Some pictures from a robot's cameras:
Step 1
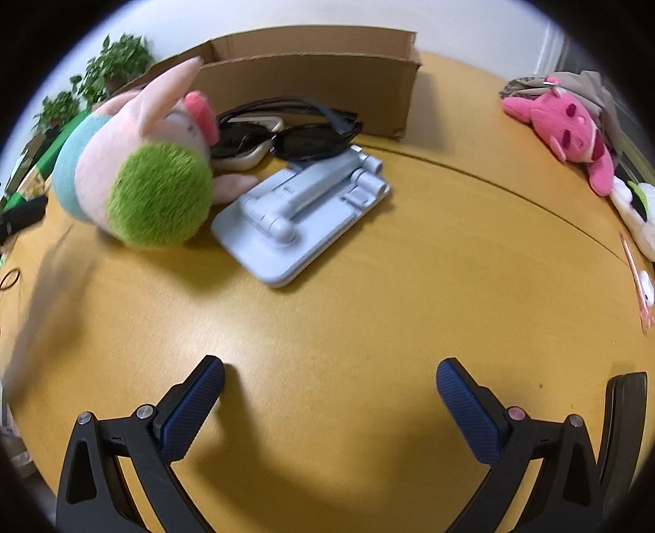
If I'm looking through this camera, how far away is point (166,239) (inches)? 4.2 in
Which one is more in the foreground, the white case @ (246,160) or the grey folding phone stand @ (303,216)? the grey folding phone stand
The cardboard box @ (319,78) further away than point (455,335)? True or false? true
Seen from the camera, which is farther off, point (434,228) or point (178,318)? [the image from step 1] point (434,228)
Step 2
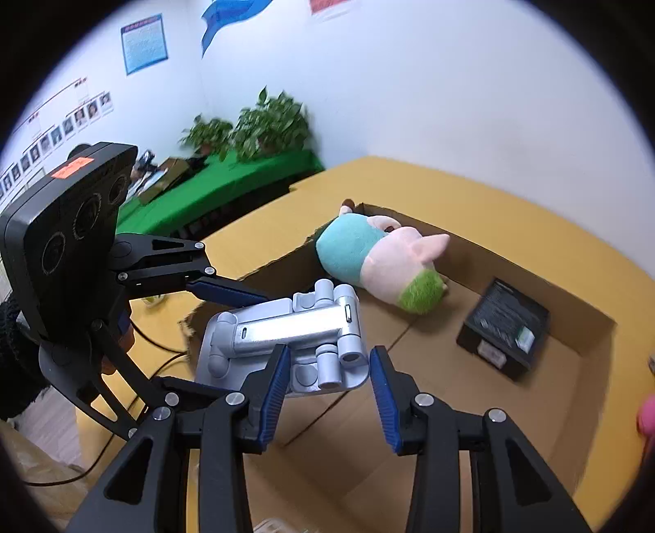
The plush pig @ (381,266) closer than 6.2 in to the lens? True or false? false
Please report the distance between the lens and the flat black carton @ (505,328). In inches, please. 9.4 in
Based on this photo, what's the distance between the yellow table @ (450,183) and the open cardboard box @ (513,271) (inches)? 19.8 in
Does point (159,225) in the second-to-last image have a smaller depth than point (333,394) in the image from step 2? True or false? true
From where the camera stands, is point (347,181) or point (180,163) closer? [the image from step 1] point (180,163)
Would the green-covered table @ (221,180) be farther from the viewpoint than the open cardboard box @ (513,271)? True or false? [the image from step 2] true
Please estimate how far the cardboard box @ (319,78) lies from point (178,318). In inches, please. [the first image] 7.9 in
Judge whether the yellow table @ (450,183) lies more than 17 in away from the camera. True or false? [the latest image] true
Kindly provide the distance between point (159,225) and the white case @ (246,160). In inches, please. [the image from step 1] 3.8 in
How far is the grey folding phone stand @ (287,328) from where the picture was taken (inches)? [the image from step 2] 5.4 in
